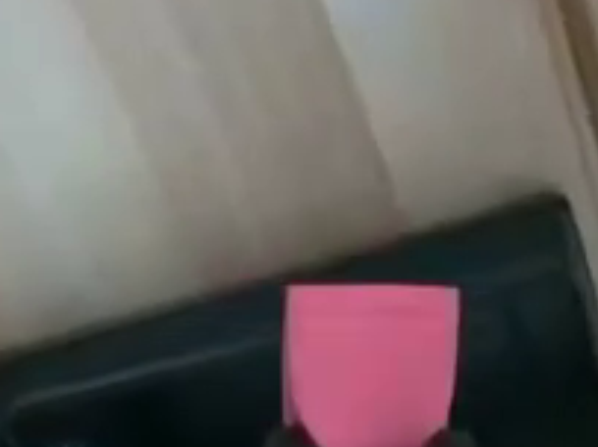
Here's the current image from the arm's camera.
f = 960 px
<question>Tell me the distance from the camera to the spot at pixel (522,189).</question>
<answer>0.18 m</answer>
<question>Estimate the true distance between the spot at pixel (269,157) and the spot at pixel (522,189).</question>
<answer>0.05 m</answer>
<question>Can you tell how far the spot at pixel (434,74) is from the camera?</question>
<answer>0.17 m</answer>
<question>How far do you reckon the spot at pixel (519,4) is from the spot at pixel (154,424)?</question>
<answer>0.11 m</answer>
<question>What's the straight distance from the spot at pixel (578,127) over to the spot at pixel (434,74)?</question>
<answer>0.03 m</answer>
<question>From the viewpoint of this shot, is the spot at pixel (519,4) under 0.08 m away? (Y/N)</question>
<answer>N</answer>
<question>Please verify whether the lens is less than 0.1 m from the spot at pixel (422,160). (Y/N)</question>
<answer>N</answer>
